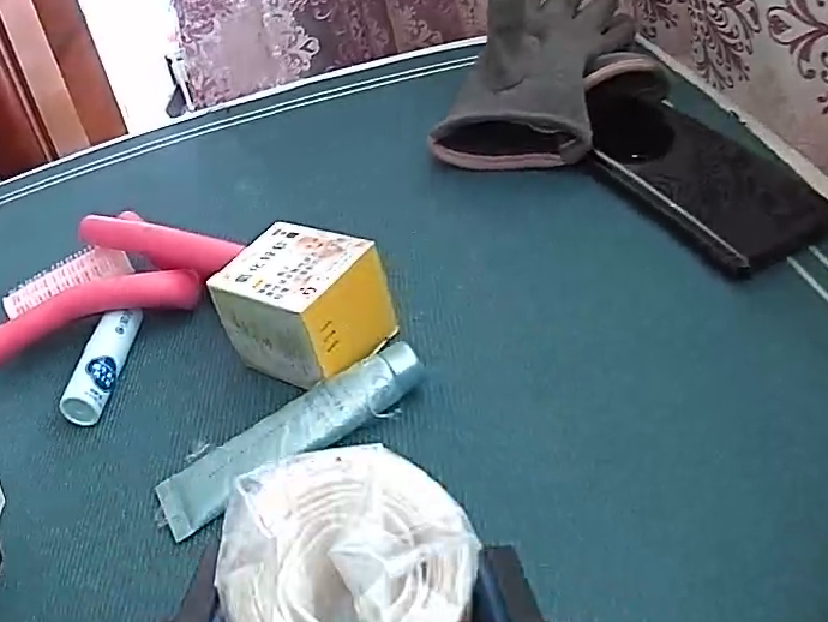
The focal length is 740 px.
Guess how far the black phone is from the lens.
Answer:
About 292 mm.
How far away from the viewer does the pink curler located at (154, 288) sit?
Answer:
About 328 mm.
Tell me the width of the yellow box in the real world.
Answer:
About 67 mm.
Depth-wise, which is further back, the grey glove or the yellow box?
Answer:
The grey glove.
